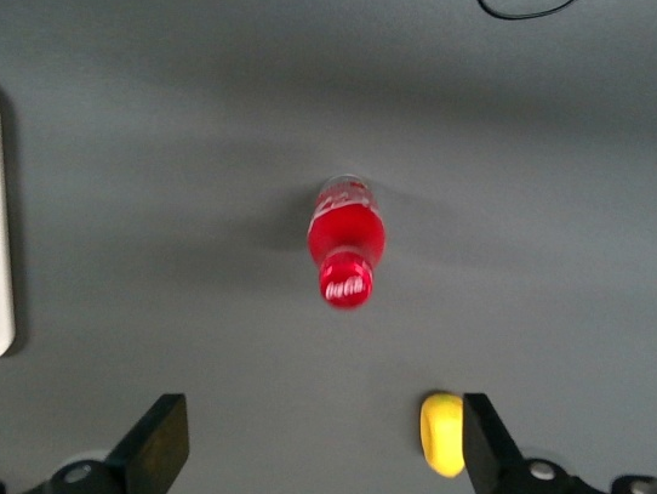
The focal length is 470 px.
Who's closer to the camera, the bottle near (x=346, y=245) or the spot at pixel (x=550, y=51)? the bottle near (x=346, y=245)
